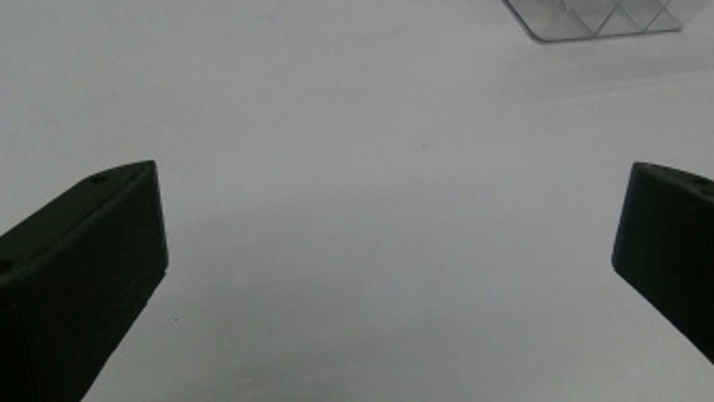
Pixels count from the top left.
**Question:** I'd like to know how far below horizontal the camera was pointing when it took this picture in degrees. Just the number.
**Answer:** 57

